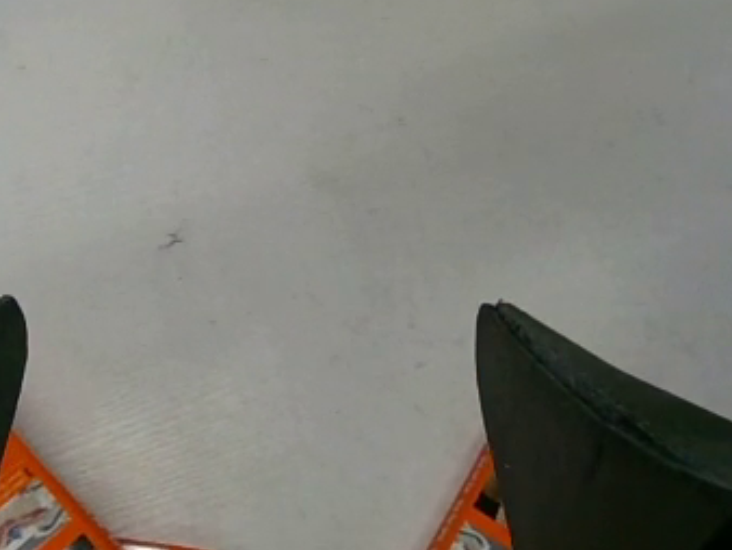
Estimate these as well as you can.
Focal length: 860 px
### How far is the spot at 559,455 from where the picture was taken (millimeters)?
Roughly 111 mm

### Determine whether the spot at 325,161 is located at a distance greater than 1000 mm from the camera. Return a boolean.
False

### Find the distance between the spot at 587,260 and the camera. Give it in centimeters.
Roughly 44.6 cm

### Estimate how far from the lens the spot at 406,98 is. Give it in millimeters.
Roughly 458 mm

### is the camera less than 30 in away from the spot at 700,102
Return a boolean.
True

